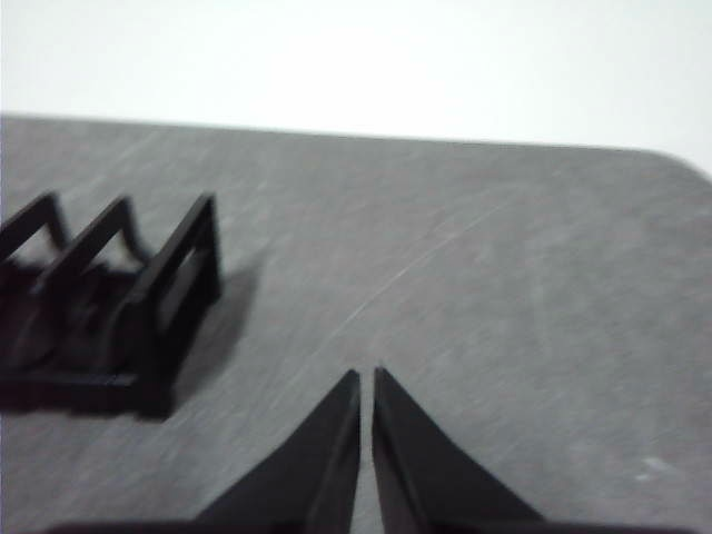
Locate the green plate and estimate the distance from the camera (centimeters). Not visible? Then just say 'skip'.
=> skip
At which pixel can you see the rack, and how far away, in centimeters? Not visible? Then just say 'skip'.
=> (112, 313), 30.2 cm
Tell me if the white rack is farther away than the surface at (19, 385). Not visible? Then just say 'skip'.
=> skip
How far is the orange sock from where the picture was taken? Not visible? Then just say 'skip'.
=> skip
